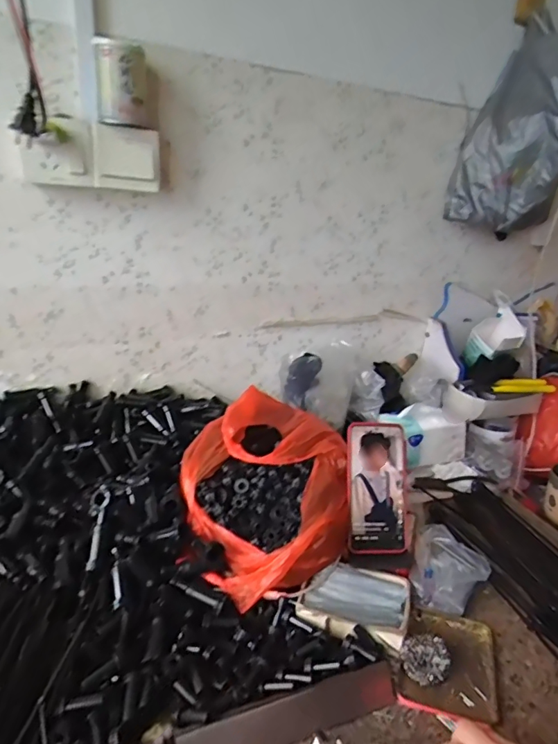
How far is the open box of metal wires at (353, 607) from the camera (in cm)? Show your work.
Opposite edges: (297, 598), (407, 627)
Real size parallel to the image plane ≈ 13.7 cm
Apparent size = √((407 - 297)² + (627 - 598)²) = 114 px
Focal length ≈ 470 px
Distance from the camera = focal length × real size / apparent size = 470 × 13.7 / 114 = 56.5 cm
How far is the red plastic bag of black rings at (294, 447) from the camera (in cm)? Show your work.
Opposite edges: (249, 386), (249, 609)
Real size parallel to the image plane ≈ 29.5 cm
Apparent size = 609 - 386 = 223 px
Distance from the camera = focal length × real size / apparent size = 470 × 29.5 / 223 = 62.2 cm
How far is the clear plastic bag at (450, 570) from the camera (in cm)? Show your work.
Opposite edges: (418, 532), (487, 580)
Real size parallel to the image plane ≈ 11.1 cm
Apparent size = √((487 - 418)² + (580 - 532)²) = 84 px
Distance from the camera = focal length × real size / apparent size = 470 × 11.1 / 84 = 62.1 cm
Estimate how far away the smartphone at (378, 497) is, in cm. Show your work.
Opposite edges: (377, 422), (380, 554)
Real size parallel to the image plane ≈ 17.5 cm
Apparent size = √((380 - 377)² + (554 - 422)²) = 132 px
Distance from the camera = focal length × real size / apparent size = 470 × 17.5 / 132 = 62.3 cm
